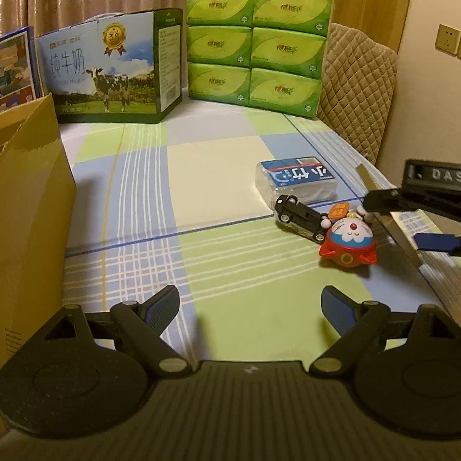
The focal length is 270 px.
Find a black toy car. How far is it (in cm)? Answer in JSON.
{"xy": [298, 217], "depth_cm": 25.5}
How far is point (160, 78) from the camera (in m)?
0.370
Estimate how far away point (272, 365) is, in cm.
6.1
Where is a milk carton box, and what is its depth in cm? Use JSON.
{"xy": [112, 67], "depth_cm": 33.7}
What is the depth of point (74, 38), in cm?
29.0
